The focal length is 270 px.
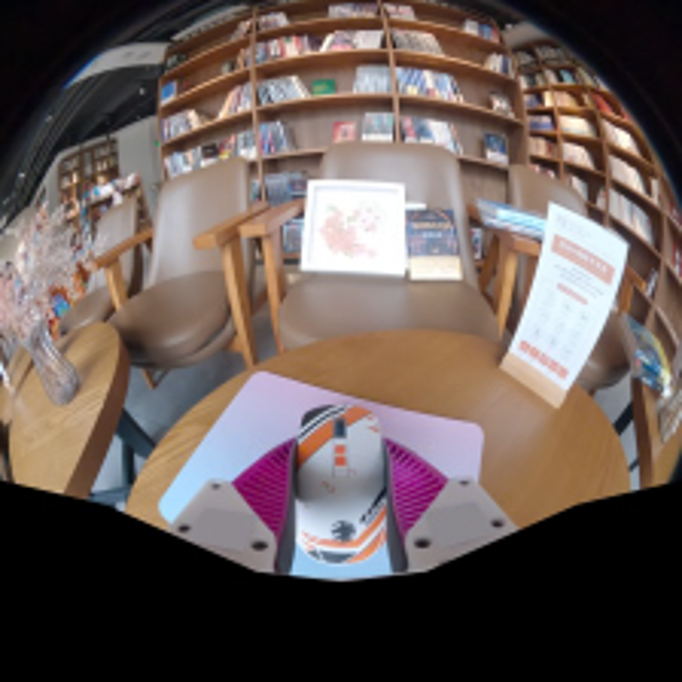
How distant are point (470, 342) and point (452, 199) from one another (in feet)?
1.90

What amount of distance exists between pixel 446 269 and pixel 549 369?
0.49 metres

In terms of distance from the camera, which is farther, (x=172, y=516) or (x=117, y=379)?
(x=117, y=379)

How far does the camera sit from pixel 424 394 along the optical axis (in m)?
0.28

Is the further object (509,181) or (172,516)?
(509,181)

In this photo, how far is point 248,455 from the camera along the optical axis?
22.4 centimetres

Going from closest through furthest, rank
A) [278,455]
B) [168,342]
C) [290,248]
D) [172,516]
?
1. [278,455]
2. [172,516]
3. [168,342]
4. [290,248]

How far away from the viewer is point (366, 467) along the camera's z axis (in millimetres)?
132

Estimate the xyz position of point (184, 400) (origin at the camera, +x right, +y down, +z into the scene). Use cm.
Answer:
(-64.3, 24.8, 93.6)

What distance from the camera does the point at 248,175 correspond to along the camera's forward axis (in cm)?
73.2

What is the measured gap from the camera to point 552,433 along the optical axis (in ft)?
0.69

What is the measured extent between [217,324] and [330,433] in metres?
0.59

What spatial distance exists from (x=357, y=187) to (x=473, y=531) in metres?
0.80

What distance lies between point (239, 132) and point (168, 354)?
5.911ft

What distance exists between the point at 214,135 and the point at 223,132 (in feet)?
0.27

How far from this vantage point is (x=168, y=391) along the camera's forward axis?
3.189ft

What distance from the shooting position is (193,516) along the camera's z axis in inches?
2.75

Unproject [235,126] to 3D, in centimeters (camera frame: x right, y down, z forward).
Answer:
(-77.1, -156.5, 134.2)

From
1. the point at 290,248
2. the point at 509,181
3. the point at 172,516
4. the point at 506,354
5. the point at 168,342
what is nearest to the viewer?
the point at 172,516

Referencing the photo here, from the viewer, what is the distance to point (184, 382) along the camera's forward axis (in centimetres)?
101.7

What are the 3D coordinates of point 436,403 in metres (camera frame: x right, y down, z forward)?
(0.101, 0.067, 0.265)

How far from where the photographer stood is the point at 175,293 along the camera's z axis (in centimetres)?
71.8

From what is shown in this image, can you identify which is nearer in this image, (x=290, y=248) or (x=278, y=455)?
(x=278, y=455)
